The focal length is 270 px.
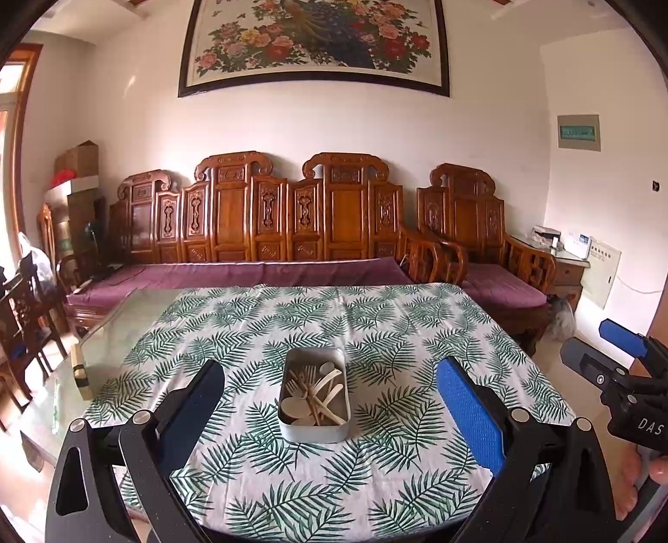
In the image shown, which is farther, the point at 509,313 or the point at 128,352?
the point at 509,313

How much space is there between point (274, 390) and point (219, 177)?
4.651ft

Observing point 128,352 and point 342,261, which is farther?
point 342,261

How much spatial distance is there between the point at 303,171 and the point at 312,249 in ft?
1.591

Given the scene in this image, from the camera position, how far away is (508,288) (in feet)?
3.960

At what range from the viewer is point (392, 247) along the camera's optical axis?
160.4 cm

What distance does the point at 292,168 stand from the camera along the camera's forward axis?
1.535 m

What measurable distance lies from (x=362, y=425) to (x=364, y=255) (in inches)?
48.89

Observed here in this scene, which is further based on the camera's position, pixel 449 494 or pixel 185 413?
pixel 449 494

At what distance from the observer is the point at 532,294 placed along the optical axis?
45.55 inches

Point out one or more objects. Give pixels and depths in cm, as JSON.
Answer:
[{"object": "metal tin", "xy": [314, 395], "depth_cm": 46.2}]

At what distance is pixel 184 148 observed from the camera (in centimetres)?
142.0

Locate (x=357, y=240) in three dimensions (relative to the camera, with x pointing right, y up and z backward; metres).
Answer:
(0.141, 0.184, -1.584)

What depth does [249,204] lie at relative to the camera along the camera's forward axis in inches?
59.65

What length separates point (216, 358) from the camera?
573 millimetres

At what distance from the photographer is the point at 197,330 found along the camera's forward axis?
0.673 meters

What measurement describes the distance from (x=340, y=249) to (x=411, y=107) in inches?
41.31

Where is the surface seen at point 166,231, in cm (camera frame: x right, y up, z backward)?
(-110.9, 28.4, -149.8)
